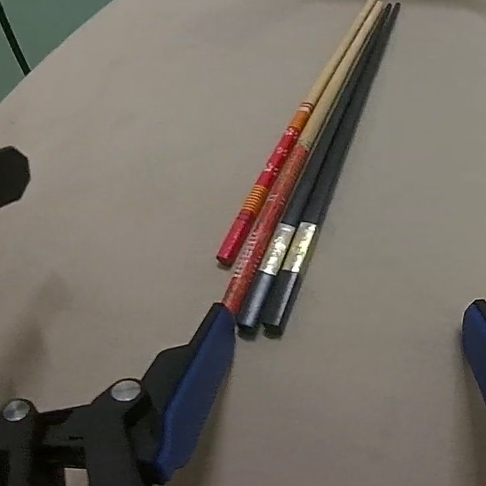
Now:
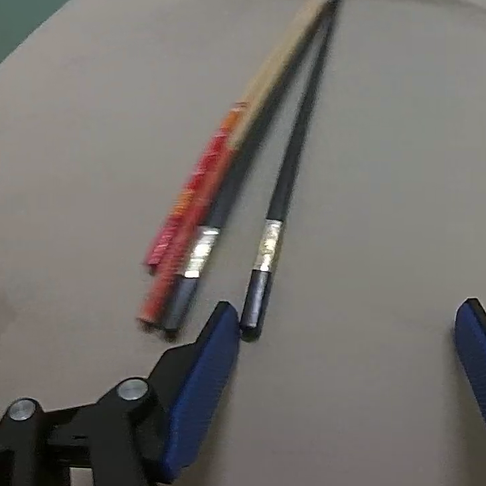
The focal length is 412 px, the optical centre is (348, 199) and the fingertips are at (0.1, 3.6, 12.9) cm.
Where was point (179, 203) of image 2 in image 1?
[252, 199]
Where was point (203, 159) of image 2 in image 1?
[274, 156]
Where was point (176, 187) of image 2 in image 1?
[245, 184]
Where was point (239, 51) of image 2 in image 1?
[298, 53]
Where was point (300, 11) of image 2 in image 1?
[359, 17]
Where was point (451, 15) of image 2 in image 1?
out of view
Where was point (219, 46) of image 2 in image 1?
[277, 48]
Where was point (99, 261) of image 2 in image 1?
[155, 255]
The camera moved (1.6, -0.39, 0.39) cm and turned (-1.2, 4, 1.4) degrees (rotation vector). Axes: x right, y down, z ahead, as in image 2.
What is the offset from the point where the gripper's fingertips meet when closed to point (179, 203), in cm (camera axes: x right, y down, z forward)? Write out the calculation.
Match in image 1: (252, 199)
Lens distortion: too large to triangulate
Depth by eye ≈ 14.8 cm
Right of the camera ≈ -6.4 cm
Down from the camera ≈ 0.2 cm
Offset = (right, down, depth) - fingertips = (-6.4, 0.2, 14.8) - (0.1, 3.6, 12.9) = (-6.5, -3.4, 1.9) cm
If I closed now, would that point be between the fingertips? no
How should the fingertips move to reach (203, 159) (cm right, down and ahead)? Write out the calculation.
Match in image 1: (274, 156)
Lens distortion: too large to triangulate
Depth by eye ≈ 16.3 cm
Right of the camera ≈ -6.0 cm
Down from the camera ≈ -1.7 cm
Offset = (right, down, depth) - fingertips = (-6.0, -1.7, 16.3) - (0.1, 3.6, 12.9) = (-6.1, -5.3, 3.4) cm
If I closed now, would that point be between the fingertips? no
